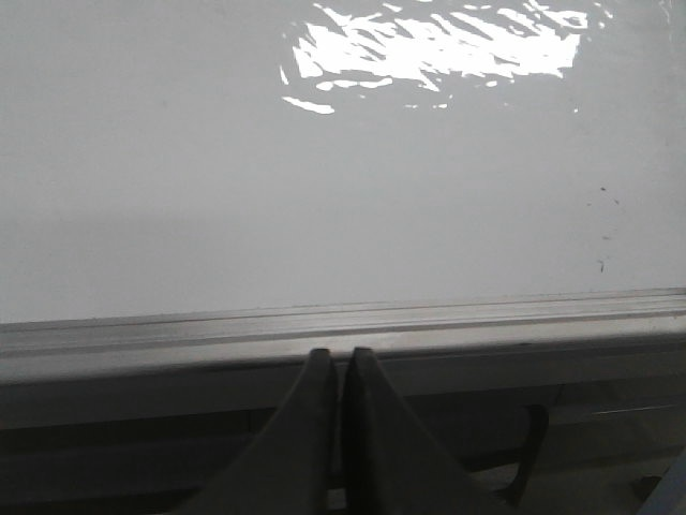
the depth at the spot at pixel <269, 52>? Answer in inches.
About 8 in.
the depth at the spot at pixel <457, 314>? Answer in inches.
About 7 in.
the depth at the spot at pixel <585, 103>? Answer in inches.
About 8 in.
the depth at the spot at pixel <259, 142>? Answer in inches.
About 7 in.
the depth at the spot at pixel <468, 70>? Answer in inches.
About 8 in.
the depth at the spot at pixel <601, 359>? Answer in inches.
About 8 in.
